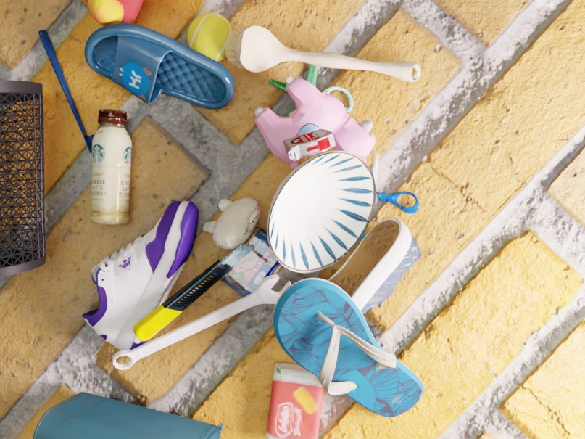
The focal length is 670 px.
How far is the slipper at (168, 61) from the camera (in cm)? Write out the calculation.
Edges: (90, 35), (226, 105)
Actual span across the line of sight ≈ 21.0 cm
Span in pixels = sqrt((226 - 90)^2 + (105 - 35)^2) = 153 px
Depth = focal length * actual span / span in pixels = 670 * 21.0 / 153 = 92.0 cm
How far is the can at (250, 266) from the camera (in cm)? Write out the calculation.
Edges: (266, 233), (228, 286)
Actual span across the line of sight ≈ 9.4 cm
Span in pixels = sqrt((266 - 228)^2 + (286 - 233)^2) = 65 px
Depth = focal length * actual span / span in pixels = 670 * 9.4 / 65 = 96.9 cm
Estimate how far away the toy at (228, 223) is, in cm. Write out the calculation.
Edges: (203, 225), (256, 225)
Actual span across the line of sight ≈ 7.5 cm
Span in pixels = 256 - 203 = 53 px
Depth = focal length * actual span / span in pixels = 670 * 7.5 / 53 = 94.8 cm
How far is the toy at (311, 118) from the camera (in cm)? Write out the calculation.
Edges: (254, 121), (369, 121)
Actual span across the line of sight ≈ 15.9 cm
Span in pixels = 369 - 254 = 115 px
Depth = focal length * actual span / span in pixels = 670 * 15.9 / 115 = 92.6 cm
